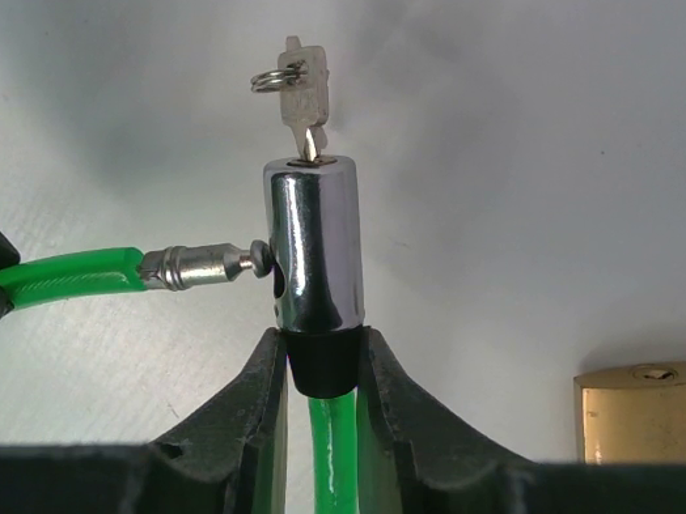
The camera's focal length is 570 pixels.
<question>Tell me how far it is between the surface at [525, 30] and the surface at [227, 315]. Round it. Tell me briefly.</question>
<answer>About 5 in apart.</answer>
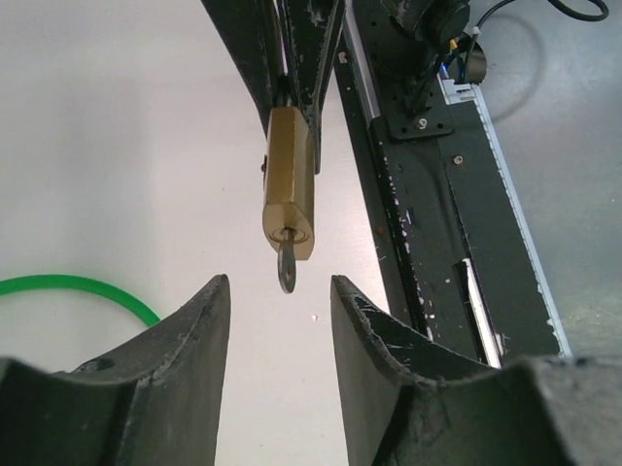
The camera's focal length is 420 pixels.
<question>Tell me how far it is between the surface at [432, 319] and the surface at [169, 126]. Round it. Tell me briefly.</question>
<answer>About 13 in apart.</answer>
